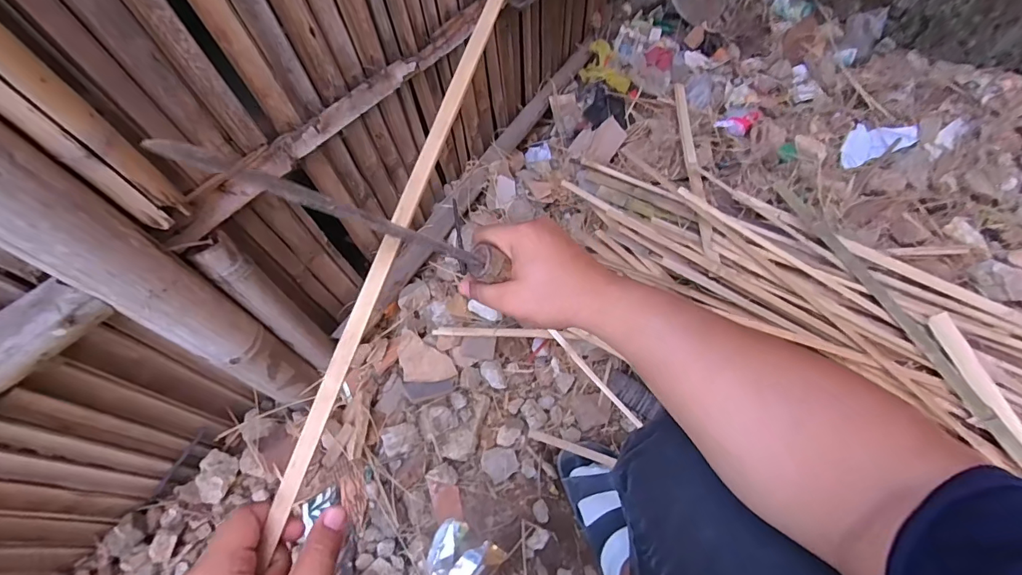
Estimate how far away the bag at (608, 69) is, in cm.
111.4
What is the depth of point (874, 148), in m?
0.97
